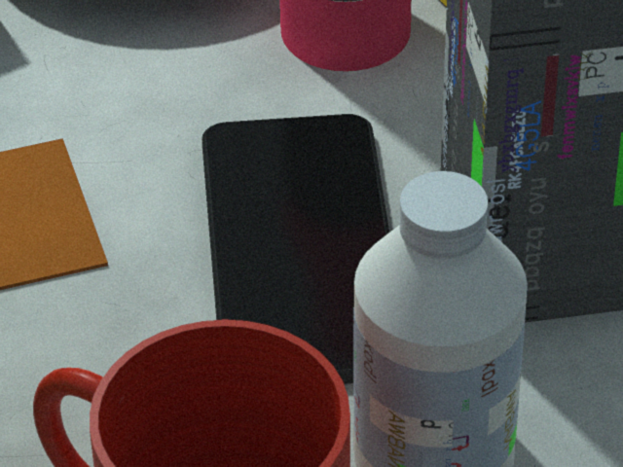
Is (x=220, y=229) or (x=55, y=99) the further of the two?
(x=55, y=99)

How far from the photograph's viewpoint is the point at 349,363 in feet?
3.003

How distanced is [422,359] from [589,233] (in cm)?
12.8

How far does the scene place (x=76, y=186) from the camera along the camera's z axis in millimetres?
1000

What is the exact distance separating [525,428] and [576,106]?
12.9 cm

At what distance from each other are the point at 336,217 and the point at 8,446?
0.173m

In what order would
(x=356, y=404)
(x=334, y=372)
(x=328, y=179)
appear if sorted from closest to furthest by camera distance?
(x=334, y=372), (x=356, y=404), (x=328, y=179)

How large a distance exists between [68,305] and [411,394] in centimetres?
18.5

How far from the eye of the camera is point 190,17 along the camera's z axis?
1.085 m

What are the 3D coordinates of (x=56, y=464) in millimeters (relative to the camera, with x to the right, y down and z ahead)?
(-92, 84, 846)

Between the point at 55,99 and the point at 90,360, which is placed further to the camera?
the point at 55,99

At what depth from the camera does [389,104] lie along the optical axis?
1.039 metres

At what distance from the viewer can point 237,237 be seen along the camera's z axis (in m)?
0.967

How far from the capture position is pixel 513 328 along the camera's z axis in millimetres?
819

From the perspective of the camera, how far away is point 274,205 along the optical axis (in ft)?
3.217

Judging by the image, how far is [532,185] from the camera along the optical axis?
2.912ft

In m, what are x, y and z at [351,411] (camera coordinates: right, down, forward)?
(0.016, 0.069, 0.908)

